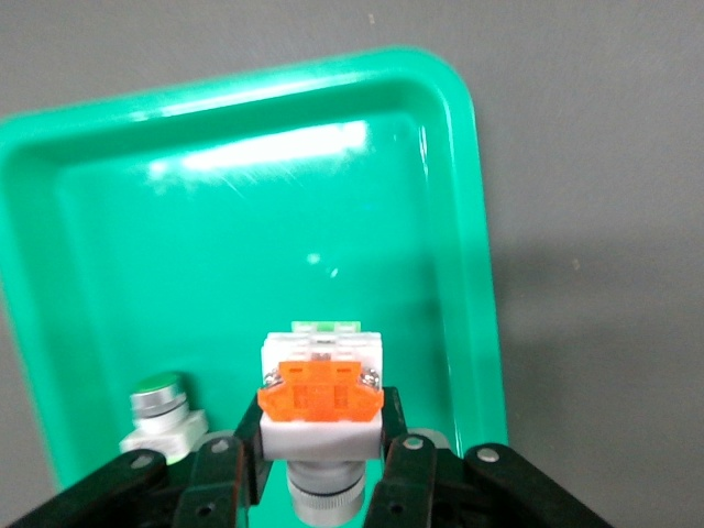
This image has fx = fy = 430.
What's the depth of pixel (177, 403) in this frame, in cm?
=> Looks like 25.1 cm.
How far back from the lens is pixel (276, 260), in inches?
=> 9.9 in or so.
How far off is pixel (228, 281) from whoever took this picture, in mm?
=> Pixel (228, 281) sits about 256 mm away.
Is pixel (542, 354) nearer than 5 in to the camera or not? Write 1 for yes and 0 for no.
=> 0
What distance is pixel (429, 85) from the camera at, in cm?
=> Pixel (429, 85) sits about 20.3 cm away.
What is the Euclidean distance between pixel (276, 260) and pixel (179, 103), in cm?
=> Best guess: 9.6 cm.
